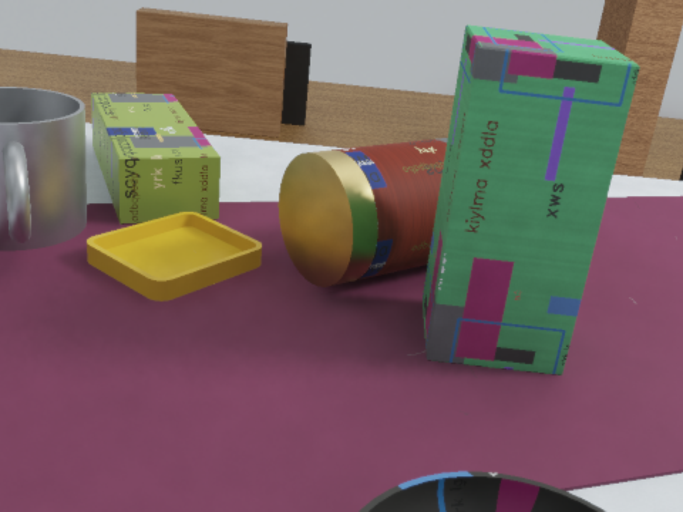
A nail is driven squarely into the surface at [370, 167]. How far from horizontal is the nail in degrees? 65
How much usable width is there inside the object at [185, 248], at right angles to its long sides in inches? 2.3
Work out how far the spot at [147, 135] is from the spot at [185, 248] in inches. 3.7
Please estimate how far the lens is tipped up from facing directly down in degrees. 66
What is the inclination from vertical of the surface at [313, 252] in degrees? 0
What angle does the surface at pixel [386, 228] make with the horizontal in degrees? 80
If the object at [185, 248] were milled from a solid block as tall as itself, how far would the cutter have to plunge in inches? 0.3
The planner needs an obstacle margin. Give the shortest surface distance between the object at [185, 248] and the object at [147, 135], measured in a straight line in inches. 0.5
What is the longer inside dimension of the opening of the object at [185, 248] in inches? 2.6
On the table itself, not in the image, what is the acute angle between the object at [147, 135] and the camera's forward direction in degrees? 24
